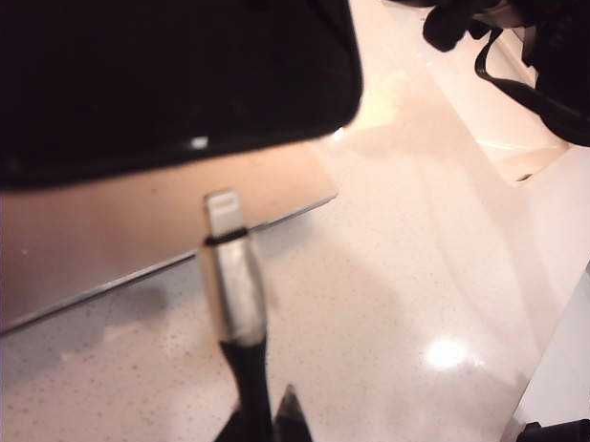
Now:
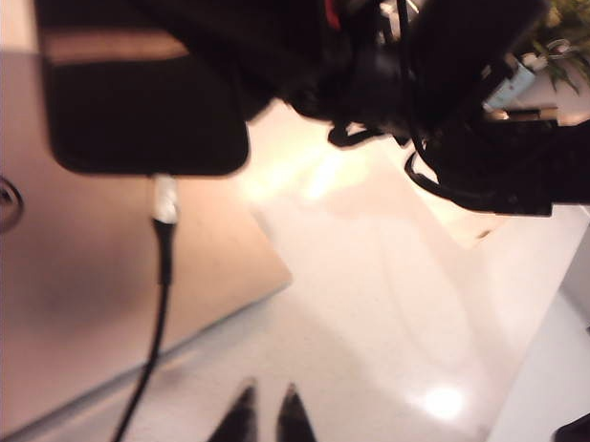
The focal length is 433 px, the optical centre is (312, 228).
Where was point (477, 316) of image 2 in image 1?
[521, 258]
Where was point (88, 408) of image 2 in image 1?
[108, 306]
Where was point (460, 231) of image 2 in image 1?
[506, 168]
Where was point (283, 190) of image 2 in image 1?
hidden
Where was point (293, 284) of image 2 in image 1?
[337, 200]
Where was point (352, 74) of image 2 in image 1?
out of view
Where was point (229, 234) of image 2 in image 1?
hidden
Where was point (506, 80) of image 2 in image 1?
moved
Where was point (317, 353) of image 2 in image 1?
[359, 277]
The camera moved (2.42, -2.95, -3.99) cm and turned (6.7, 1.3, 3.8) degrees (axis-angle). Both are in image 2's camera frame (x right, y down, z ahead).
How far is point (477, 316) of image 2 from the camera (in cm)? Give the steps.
In image 1: (521, 258)
Lens distortion: small
With the camera's turn undone = (521, 258) rotated by (-6.7, -1.3, -3.8) degrees = (515, 295)
Shift in x = 515 - 477 = 38 px
Pixels from centre = 515 - 312 = 203 px
Depth = (focal length * move right - pixels from centre * move ahead) / shift = (433 * 2.42 - 203 * (-3.99)) / 38 = (1047.86 - (-809.97)) / 38 = 1857.83 / 38 = 48.9 cm
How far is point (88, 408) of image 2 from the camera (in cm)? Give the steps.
In image 1: (108, 306)
Lens distortion: small
With the camera's turn undone = (108, 306) rotated by (-6.7, -1.3, -3.8) degrees = (97, 375)
Shift in y = 375 - 408 = -33 px
Pixels from centre = 375 - 228 = 147 px
Depth = (focal length * move down - pixels from centre * move ahead) / shift = (433 * (-2.95) - 147 * (-3.99)) / (-33) = (-1277.35 - (-586.53)) / (-33) = -690.82 / (-33) = 20.9 cm
